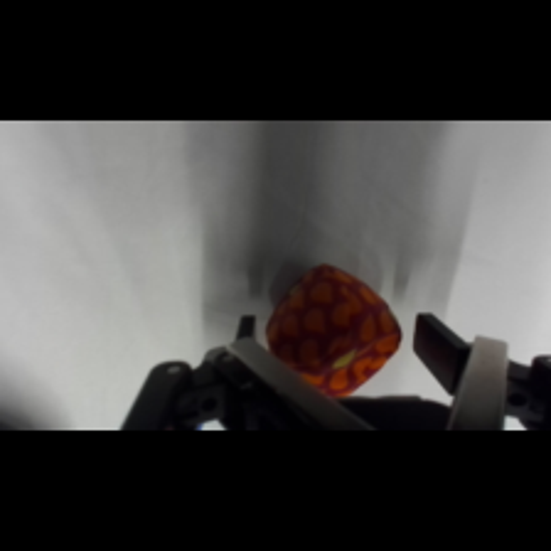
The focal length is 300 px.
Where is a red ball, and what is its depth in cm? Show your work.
Location: (333, 330)
Edge pixels: (288, 294), (381, 368)
Apparent size = √((381 - 288)² + (368 - 294)²) = 119 px
Actual size ≈ 5.8 cm
Distance = focal length × actual size / apparent size = 300 × 5.8 / 119 = 14.6 cm
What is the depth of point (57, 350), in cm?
18.0
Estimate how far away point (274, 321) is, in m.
0.145
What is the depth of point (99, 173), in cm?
15.7
